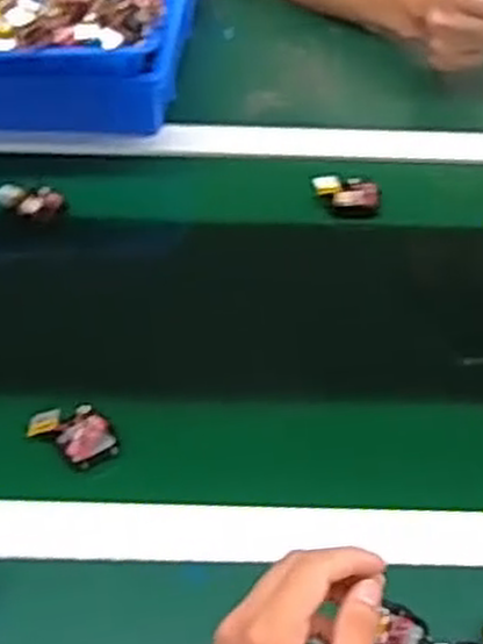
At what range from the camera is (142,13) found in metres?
0.83

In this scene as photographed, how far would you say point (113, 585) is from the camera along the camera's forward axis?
539 mm

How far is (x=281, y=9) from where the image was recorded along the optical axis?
1052 millimetres

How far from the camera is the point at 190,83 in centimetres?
91.9

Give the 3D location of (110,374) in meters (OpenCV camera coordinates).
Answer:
(-0.124, 0.055, 0.888)

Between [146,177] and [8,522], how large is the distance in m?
0.35

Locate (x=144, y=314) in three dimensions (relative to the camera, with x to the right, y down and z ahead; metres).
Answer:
(-0.091, -0.003, 0.889)

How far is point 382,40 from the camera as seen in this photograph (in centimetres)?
103.3

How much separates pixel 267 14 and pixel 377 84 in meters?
0.16

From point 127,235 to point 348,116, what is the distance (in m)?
0.24

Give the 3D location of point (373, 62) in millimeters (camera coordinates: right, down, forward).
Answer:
(144, -271, 998)

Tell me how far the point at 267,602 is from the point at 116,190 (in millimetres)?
560

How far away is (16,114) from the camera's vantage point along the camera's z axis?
0.83 metres

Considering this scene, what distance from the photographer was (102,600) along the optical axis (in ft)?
1.75

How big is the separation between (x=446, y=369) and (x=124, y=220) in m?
0.39

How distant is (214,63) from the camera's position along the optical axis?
95.0 centimetres

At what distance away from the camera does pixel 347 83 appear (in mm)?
959
